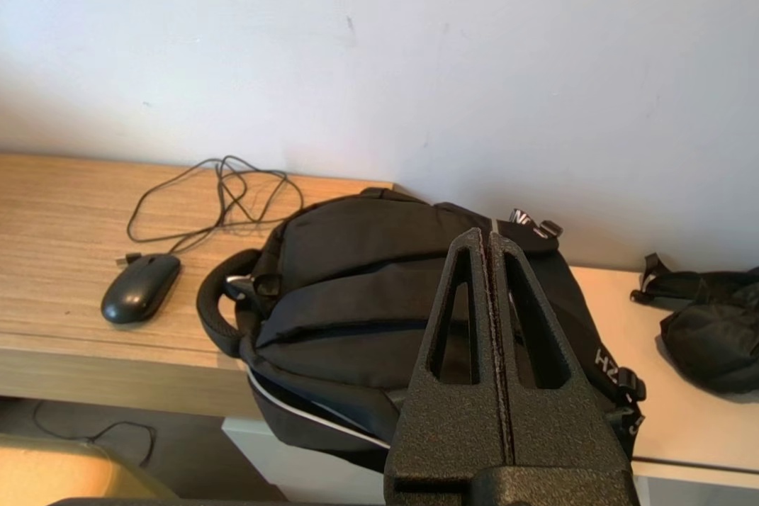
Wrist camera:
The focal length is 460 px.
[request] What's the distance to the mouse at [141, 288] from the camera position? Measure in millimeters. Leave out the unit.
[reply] 589
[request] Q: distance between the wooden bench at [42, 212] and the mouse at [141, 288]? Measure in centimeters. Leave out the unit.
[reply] 30.1
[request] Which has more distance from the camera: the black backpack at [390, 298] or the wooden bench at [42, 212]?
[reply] wooden bench
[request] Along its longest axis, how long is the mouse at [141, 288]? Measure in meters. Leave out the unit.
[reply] 0.108
